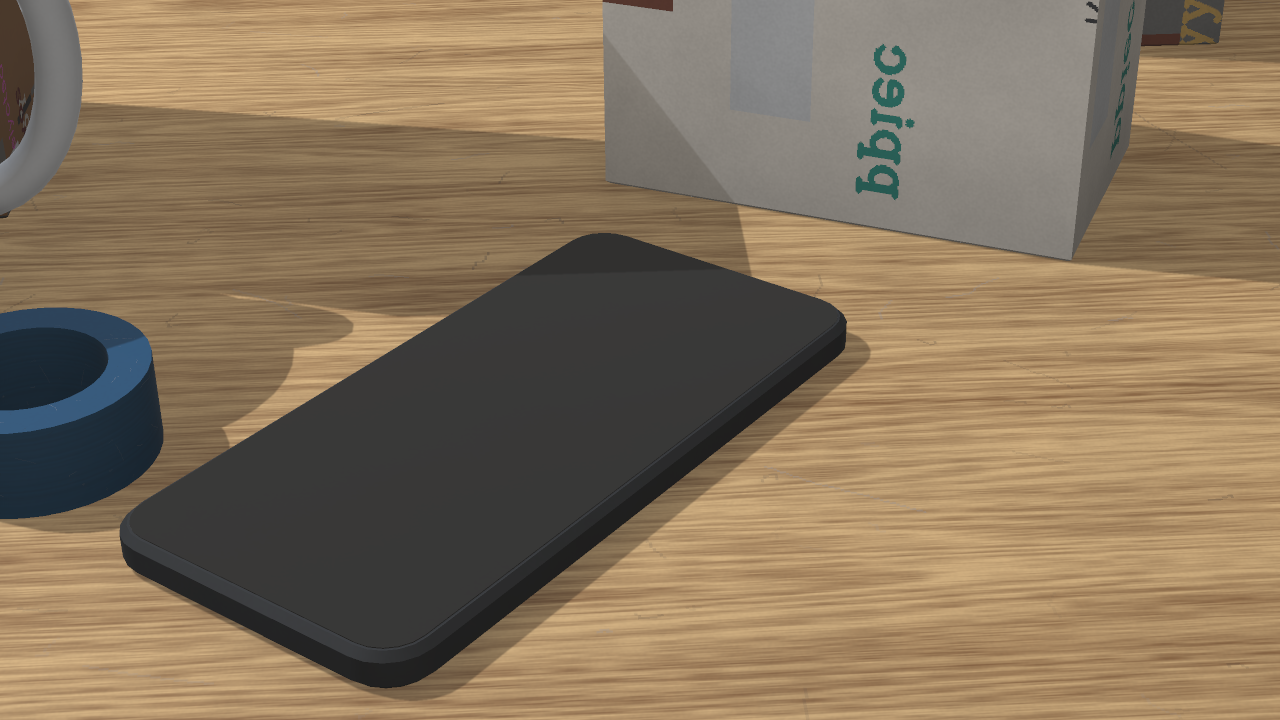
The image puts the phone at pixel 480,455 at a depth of four hundred one millimetres.
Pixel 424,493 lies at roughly three hundred eighty-nine millimetres from the camera.
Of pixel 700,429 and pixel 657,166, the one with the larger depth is pixel 657,166.
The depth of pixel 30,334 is four hundred twenty-four millimetres.
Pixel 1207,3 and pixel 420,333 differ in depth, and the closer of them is pixel 420,333.
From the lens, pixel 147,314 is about four hundred sixty-seven millimetres away.
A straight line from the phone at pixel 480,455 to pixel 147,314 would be one hundred seven millimetres long.
